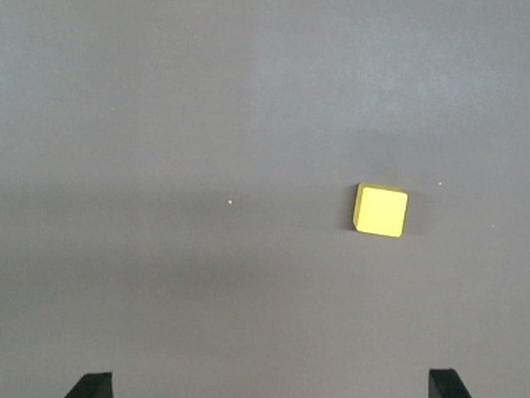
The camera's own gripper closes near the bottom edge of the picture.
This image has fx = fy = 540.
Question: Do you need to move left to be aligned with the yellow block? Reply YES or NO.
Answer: NO

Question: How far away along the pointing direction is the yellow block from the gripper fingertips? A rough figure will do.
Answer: 423 millimeters forward.

